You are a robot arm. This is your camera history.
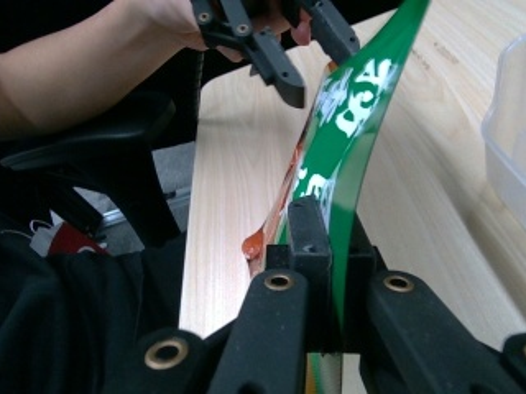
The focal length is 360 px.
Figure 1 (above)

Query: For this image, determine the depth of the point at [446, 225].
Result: 0.235 m
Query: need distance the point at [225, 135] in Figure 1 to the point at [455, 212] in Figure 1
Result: 0.254 m
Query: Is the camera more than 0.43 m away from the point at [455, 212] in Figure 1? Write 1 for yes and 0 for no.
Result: 0
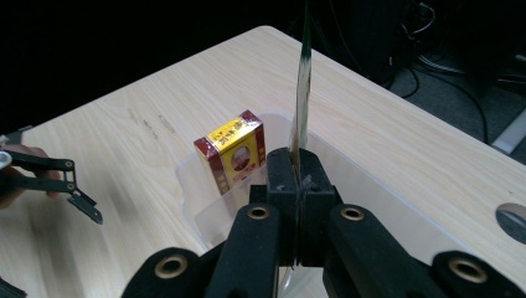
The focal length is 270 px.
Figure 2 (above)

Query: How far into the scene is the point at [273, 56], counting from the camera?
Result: 0.523 m
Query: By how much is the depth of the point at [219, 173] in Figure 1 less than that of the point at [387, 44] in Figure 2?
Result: 0.914 m
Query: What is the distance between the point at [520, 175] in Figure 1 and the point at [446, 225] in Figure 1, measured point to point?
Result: 0.062 m
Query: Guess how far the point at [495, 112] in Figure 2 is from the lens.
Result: 1.293 m
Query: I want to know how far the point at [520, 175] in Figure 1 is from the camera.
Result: 0.183 m
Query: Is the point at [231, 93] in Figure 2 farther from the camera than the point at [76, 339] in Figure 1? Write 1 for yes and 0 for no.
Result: 1
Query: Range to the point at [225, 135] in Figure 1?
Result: 0.406 m
